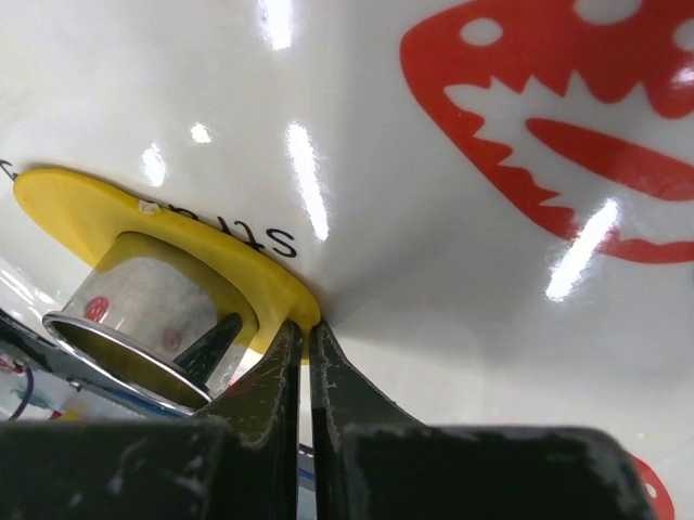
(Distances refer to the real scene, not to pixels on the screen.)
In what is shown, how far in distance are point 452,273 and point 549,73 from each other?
0.051m

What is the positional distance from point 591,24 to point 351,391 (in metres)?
0.068

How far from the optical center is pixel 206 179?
0.366 ft

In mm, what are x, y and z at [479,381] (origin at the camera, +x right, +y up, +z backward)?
(40, -37, -145)

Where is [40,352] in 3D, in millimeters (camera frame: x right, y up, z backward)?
(-296, -90, -433)

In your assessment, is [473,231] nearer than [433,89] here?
No

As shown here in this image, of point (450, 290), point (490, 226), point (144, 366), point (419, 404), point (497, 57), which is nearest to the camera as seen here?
point (497, 57)

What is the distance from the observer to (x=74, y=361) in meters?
0.400

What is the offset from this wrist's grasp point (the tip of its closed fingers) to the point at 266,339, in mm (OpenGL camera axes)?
(-15, -5, -9)

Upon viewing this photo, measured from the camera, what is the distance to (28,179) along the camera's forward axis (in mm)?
138

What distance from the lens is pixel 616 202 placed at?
7.7 cm

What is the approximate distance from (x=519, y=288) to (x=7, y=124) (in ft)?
0.467

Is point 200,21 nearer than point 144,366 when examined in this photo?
Yes

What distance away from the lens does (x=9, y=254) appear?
22.2 cm

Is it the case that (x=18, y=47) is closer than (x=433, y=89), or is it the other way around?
(x=433, y=89)

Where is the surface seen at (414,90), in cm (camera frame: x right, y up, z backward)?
(1.0, 2.7, -7.4)

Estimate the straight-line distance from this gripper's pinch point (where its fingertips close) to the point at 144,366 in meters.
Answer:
0.058

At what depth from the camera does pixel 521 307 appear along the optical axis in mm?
108

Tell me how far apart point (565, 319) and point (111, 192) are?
0.120m

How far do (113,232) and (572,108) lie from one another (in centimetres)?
12.9

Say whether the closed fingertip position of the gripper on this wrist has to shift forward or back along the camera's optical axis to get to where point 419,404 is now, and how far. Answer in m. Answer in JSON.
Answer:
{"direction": "forward", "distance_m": 0.029}

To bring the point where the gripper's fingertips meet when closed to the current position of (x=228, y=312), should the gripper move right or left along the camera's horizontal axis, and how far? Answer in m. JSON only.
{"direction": "left", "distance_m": 0.024}

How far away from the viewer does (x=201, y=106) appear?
0.093 metres

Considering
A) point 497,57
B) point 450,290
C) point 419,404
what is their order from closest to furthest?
point 497,57, point 450,290, point 419,404

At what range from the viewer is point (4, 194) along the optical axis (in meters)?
0.166

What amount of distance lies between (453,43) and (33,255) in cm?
21.7

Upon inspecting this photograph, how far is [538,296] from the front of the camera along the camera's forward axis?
103 mm
